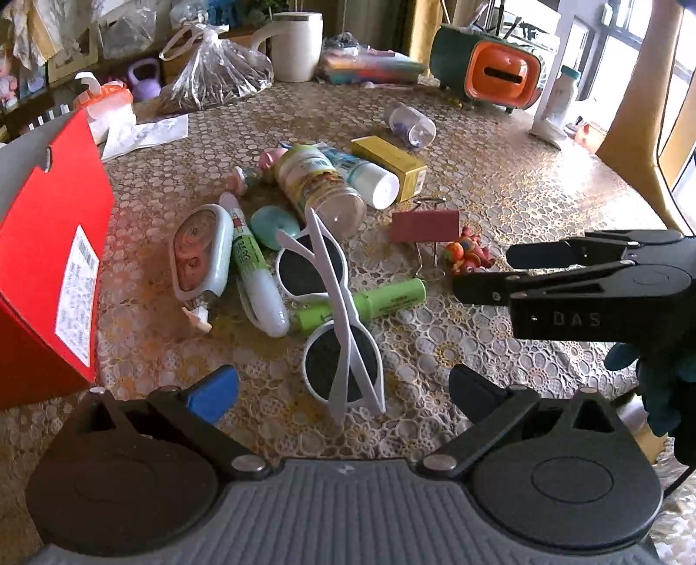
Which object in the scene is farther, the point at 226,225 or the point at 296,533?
the point at 226,225

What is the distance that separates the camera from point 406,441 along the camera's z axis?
0.155 m

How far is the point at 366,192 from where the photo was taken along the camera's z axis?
9.81 inches

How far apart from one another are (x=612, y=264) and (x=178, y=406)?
0.183m

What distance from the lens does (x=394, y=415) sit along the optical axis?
0.164m

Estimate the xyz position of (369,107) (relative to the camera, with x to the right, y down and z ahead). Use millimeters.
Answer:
(37, -273, 434)

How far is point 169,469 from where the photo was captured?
53mm

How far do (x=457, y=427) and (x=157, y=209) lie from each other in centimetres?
29.1

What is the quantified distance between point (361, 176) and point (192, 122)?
11.58 inches

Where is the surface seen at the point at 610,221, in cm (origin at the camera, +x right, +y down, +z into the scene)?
(36.4, -9.3, 32.9)

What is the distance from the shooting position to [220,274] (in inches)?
7.38

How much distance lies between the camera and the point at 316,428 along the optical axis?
156 millimetres

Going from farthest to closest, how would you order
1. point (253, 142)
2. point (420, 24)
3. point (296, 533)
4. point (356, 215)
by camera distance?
point (420, 24)
point (253, 142)
point (356, 215)
point (296, 533)

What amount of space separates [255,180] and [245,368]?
0.524 feet

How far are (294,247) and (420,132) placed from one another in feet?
0.777

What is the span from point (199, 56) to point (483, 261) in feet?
1.626

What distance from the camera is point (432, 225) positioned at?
0.230 meters

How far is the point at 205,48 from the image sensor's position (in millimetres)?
369

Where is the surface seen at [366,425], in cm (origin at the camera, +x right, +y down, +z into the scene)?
(1.1, 7.1, 15.9)

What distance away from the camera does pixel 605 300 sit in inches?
3.64

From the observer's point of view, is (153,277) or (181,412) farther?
(153,277)

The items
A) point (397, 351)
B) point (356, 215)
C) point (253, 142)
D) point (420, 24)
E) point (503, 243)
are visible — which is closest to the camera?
point (397, 351)

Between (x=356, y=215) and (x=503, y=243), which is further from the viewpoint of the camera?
(x=503, y=243)
